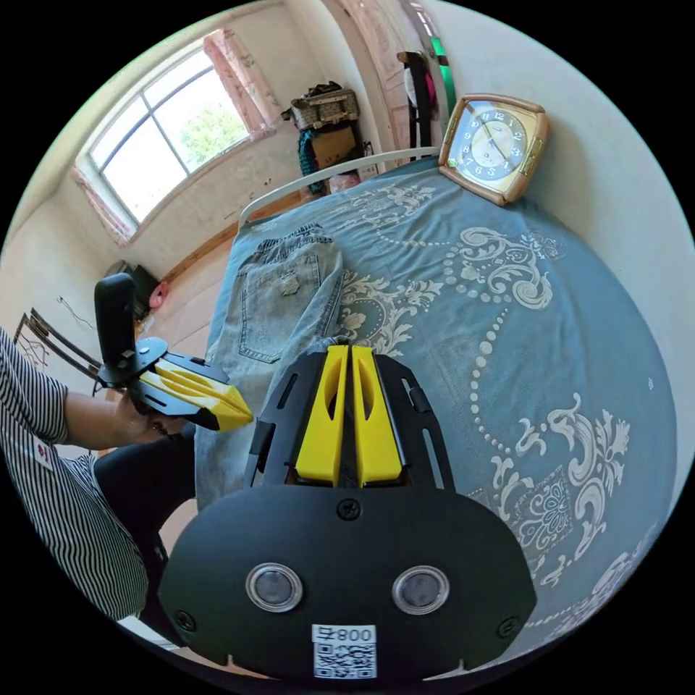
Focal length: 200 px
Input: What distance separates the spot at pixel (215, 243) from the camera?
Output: Around 253 cm
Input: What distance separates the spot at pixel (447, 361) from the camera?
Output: Around 28 cm
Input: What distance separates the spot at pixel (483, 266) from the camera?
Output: Around 34 cm
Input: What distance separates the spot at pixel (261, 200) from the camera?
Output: Around 64 cm
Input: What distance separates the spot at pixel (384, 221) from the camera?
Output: Around 49 cm
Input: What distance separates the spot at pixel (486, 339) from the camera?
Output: Around 27 cm
